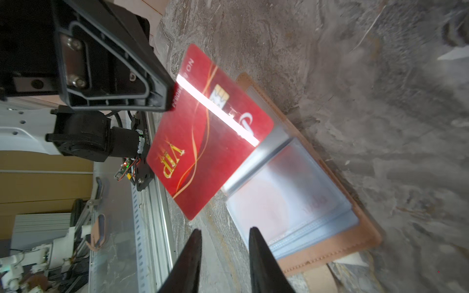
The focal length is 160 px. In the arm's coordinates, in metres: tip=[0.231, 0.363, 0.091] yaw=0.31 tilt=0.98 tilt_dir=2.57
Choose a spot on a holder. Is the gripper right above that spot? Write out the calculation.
Holder: at (330, 253)
Spot straight below the gripper: (273, 220)
Offset right in the image ≈ 0.039 m
Offset up in the image ≈ -0.017 m
Image right, in the arm's axes = (cos(yaw), sin(yaw)) = (cos(0.31), sin(0.31)) = (0.952, 0.305)
Image up, in the arm's axes = (-sin(yaw), cos(yaw)) = (-0.305, 0.952)
Move = offset right × image right + offset up × image up = 0.039 × (0.952, 0.305) + (-0.017) × (-0.305, 0.952) = (0.042, -0.004) m
Target = tip + move = (0.231, 0.363) + (0.042, -0.004) = (0.273, 0.359) m
Distance to move = √(0.042² + (-0.004)²) = 0.042 m
Lined up (within 0.02 m)? 0.042 ≥ 0.02, so no
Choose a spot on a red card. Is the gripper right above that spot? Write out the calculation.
Red card: at (203, 151)
Spot straight below the gripper: (273, 220)
Offset right in the image ≈ 0.002 m
Offset up in the image ≈ 0.045 m
Image right, in the arm's axes = (cos(yaw), sin(yaw)) = (cos(0.31), sin(0.31)) = (0.952, 0.305)
Image up, in the arm's axes = (-sin(yaw), cos(yaw)) = (-0.305, 0.952)
Move = offset right × image right + offset up × image up = 0.002 × (0.952, 0.305) + 0.045 × (-0.305, 0.952) = (-0.012, 0.043) m
Target = tip + move = (0.231, 0.363) + (-0.012, 0.043) = (0.219, 0.406) m
Distance to move = √((-0.012)² + 0.043²) = 0.045 m
Lined up (within 0.02 m)? 0.045 ≥ 0.02, so no
